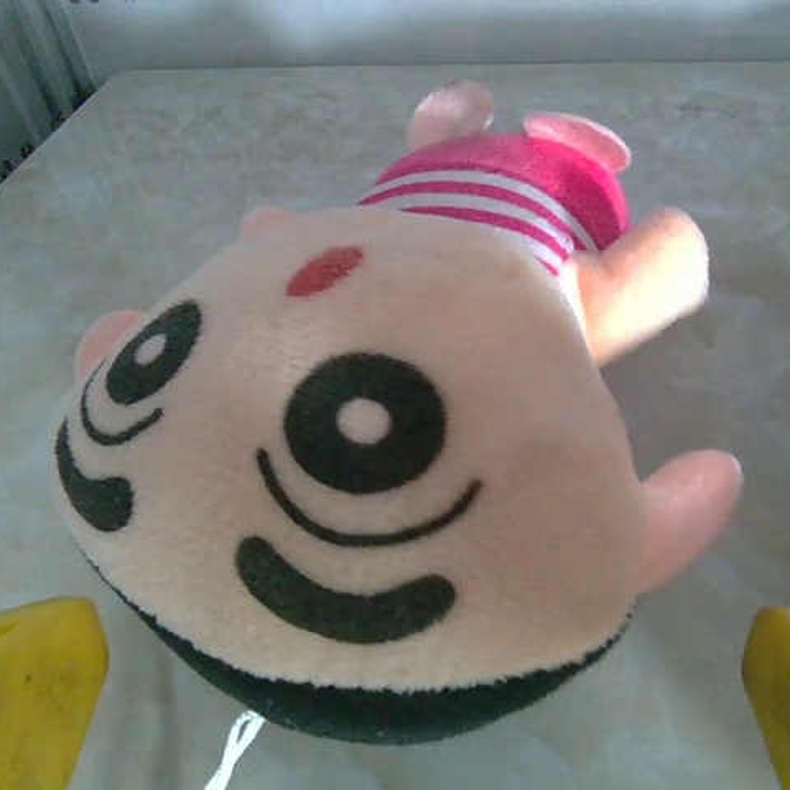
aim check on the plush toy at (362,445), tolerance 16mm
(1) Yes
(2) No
(2) No
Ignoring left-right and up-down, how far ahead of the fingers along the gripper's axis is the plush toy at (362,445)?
11mm
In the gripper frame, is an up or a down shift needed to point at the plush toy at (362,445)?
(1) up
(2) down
(1) up
